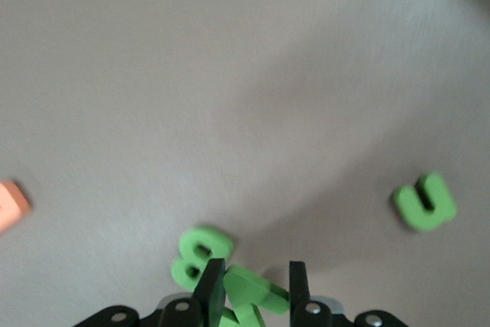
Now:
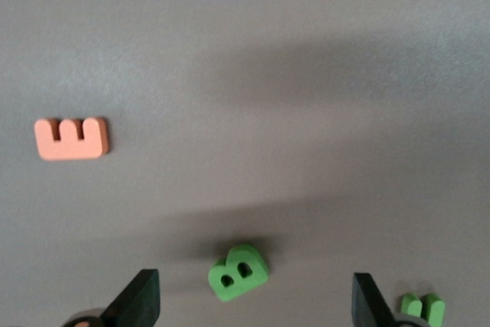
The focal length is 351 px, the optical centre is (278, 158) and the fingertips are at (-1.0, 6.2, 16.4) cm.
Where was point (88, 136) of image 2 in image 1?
[1, 201]
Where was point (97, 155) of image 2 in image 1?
[20, 216]
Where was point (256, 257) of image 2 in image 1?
[213, 234]
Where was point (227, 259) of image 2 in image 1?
[181, 246]
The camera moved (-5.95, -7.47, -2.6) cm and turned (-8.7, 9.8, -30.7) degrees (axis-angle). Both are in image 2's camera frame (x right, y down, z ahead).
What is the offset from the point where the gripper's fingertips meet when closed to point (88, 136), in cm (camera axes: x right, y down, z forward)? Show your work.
Same point in image 1: (1, 201)
Lens distortion: small
With the camera's turn undone = (1, 201) rotated by (8.7, -9.8, 30.7) degrees = (-84, -43)
Disparity in y = -43 - 136 = -179 px
Pixels from centre = -43 - 158 = -201 px
Depth = (focal length * move down - pixels from centre * move ahead) / disparity = (351 * (-7.47) - (-201) * (-2.6)) / (-179) = (-2621.97 - 522.6) / (-179) = -3144.57 / (-179) = 17.6 cm
Right of the camera = (x - centre x) * depth / focal length = (88 - 278) * 17.6 / 351 = -9.5 cm
Down from the camera = (y - centre y) * depth / focal length = (136 - 158) * 17.6 / 351 = -1.1 cm
Offset = (right, down, depth) - fingertips = (-9.5, -1.1, 17.6) - (-1.0, 6.2, 16.4) = (-8.5, -7.3, 1.2) cm
Between the fingers? no
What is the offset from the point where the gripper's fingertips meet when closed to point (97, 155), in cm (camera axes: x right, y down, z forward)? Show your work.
Same point in image 1: (20, 216)
Lens distortion: small
With the camera's turn undone = (20, 216) rotated by (8.7, -9.8, 30.7) degrees = (-67, -13)
Disparity in y = -13 - 155 = -168 px
Pixels from centre = -13 - 158 = -171 px
Depth = (focal length * move down - pixels from centre * move ahead) / disparity = (351 * (-7.47) - (-171) * (-2.6)) / (-168) = (-2621.97 - 444.6) / (-168) = -3066.57 / (-168) = 18.3 cm
Right of the camera = (x - centre x) * depth / focal length = (97 - 278) * 18.3 / 351 = -9.4 cm
Down from the camera = (y - centre y) * depth / focal length = (155 - 158) * 18.3 / 351 = -0.2 cm
Offset = (right, down, depth) - fingertips = (-9.4, -0.2, 18.3) - (-1.0, 6.2, 16.4) = (-8.4, -6.4, 1.9) cm
Between the fingers? no
